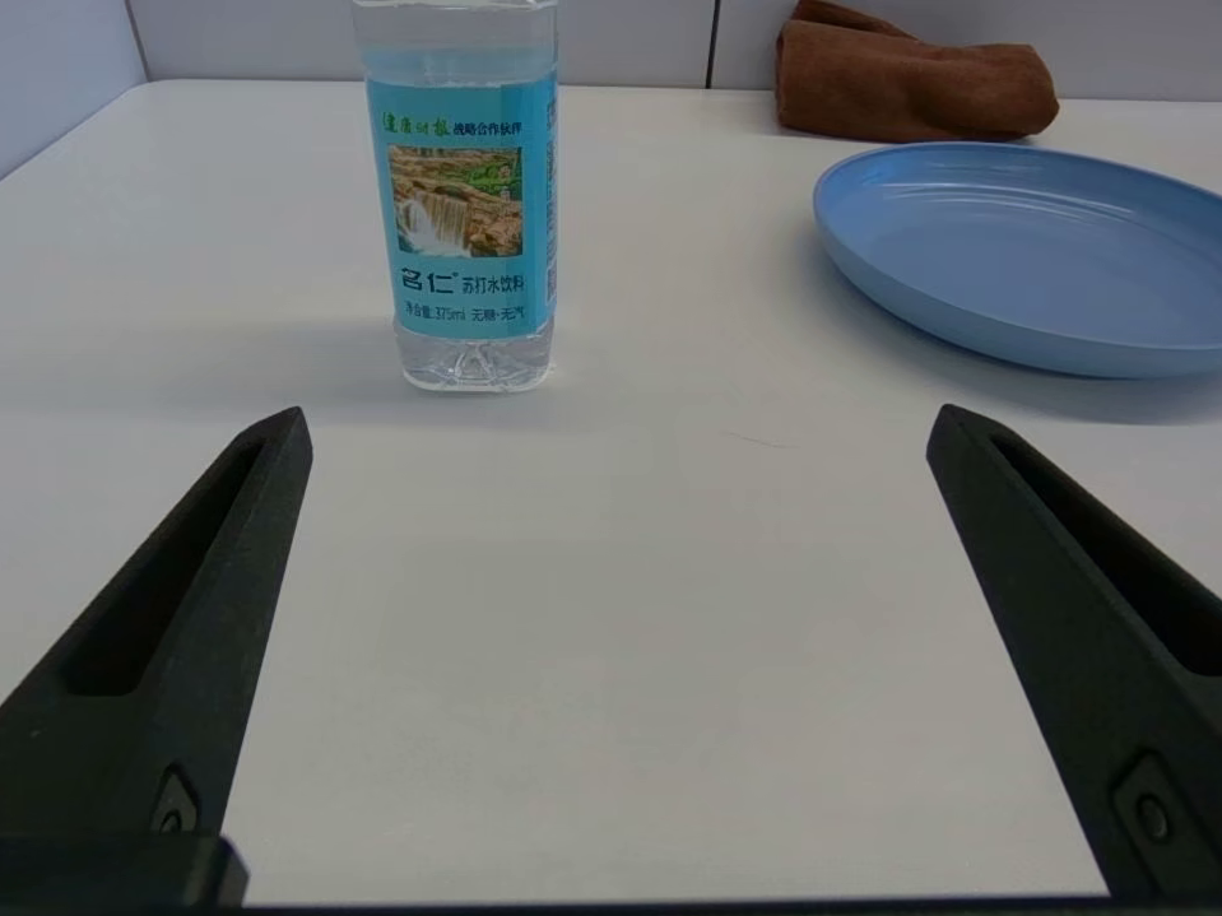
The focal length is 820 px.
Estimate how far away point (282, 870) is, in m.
0.172
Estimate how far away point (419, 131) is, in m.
0.239
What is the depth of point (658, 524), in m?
0.253
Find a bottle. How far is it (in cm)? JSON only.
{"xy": [458, 55], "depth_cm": 22.5}
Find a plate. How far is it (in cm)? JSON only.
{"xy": [1069, 263], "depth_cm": 38.4}
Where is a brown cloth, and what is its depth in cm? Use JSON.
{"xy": [888, 87], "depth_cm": 50.1}
